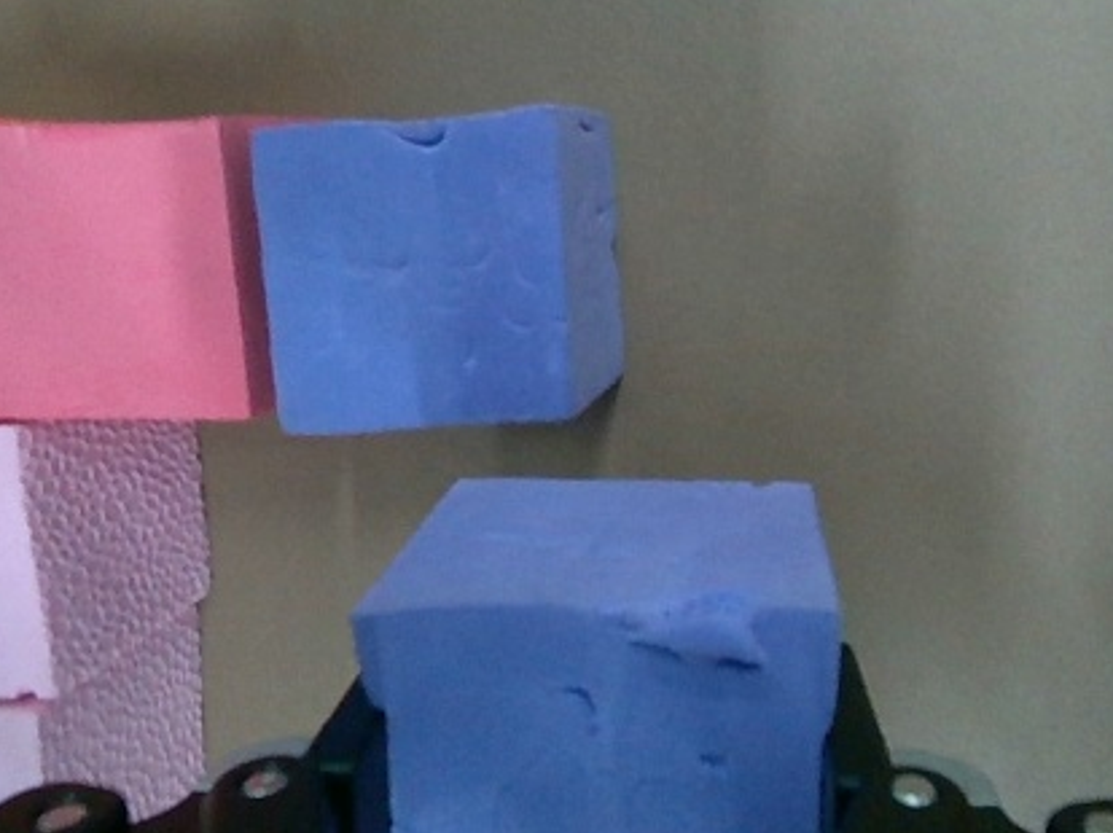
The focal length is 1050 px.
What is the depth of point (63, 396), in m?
0.207
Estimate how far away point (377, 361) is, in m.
0.198
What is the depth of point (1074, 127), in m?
0.233
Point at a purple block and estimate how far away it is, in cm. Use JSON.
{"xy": [600, 656], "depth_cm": 12.7}
